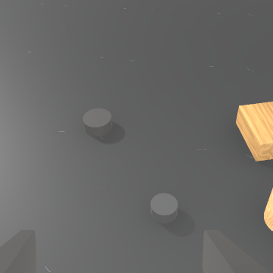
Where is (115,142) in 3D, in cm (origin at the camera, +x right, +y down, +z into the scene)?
(-2.3, 0.6, 41.4)

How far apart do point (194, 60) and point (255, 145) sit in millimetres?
190

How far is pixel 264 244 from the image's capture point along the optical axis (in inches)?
12.55

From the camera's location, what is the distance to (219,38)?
565 mm

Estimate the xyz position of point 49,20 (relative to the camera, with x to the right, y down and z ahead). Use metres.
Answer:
(-0.149, -0.198, 0.633)

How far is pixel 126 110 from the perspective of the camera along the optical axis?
452 mm

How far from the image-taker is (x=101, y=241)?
325mm

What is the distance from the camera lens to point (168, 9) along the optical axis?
25.33 inches

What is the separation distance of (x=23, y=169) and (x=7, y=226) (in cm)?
6.9

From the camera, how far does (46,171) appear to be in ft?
1.264

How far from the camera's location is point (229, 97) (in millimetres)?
463

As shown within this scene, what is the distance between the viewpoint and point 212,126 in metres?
0.427

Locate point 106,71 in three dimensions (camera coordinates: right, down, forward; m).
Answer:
(-0.042, -0.090, 0.514)

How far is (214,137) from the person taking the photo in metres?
0.413
